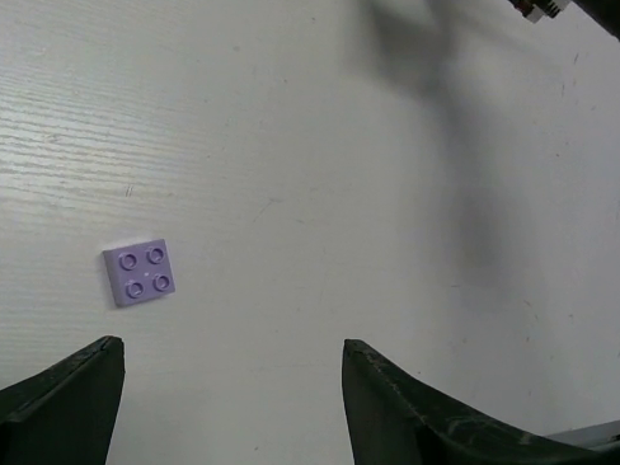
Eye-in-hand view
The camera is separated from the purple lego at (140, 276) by 28.0 centimetres.
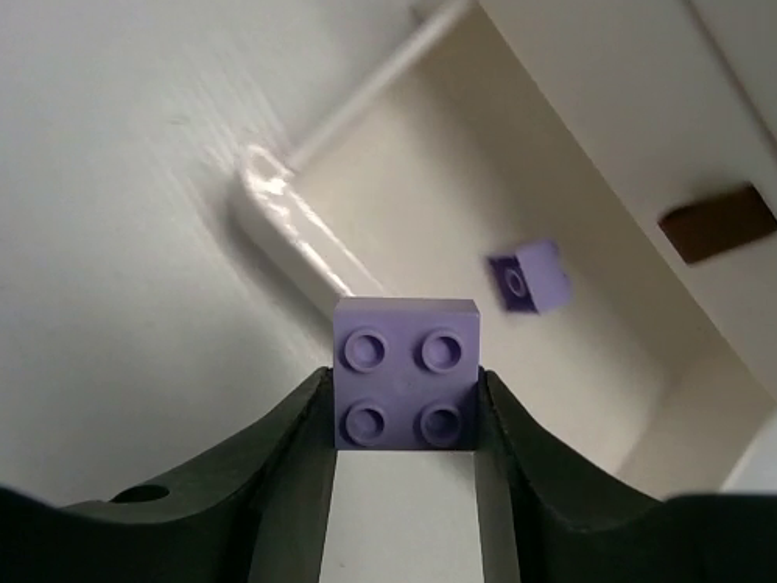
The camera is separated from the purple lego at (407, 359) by 13.3 centimetres.
